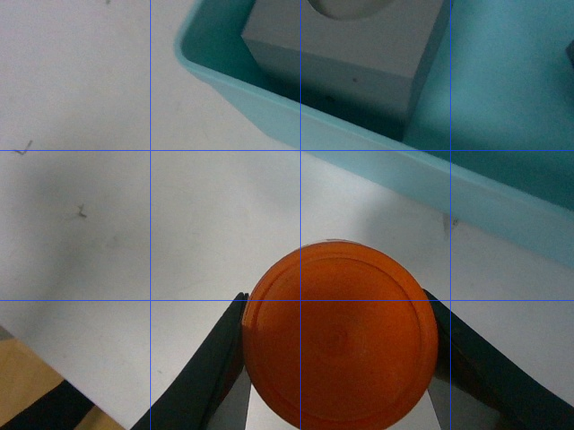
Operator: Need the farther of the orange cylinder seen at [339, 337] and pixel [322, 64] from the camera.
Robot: pixel [322, 64]
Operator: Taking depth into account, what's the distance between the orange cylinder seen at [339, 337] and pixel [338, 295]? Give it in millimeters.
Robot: about 10 mm
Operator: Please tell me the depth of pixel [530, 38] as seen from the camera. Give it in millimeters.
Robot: about 230 mm
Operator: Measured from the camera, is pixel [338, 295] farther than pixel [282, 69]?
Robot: no
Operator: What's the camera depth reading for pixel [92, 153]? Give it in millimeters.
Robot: about 300 mm
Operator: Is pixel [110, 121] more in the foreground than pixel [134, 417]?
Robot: no
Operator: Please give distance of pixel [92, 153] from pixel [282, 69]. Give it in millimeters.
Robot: about 194 mm
